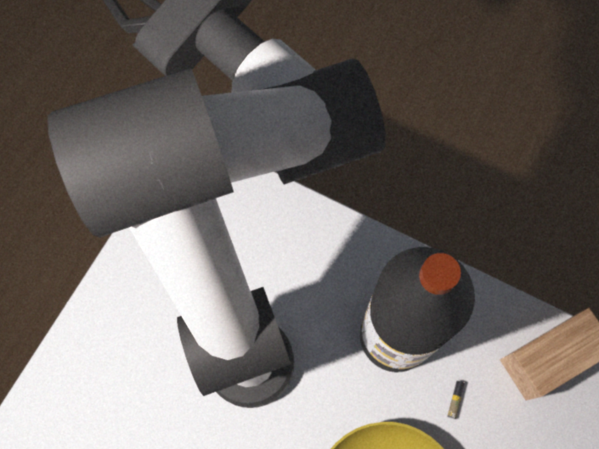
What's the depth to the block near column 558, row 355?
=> 744 mm
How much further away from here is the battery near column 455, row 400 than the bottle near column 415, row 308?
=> 224 mm
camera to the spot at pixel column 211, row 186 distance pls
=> 388 mm
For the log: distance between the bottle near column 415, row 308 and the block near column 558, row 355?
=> 282 mm
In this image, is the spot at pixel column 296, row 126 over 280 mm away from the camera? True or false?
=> True
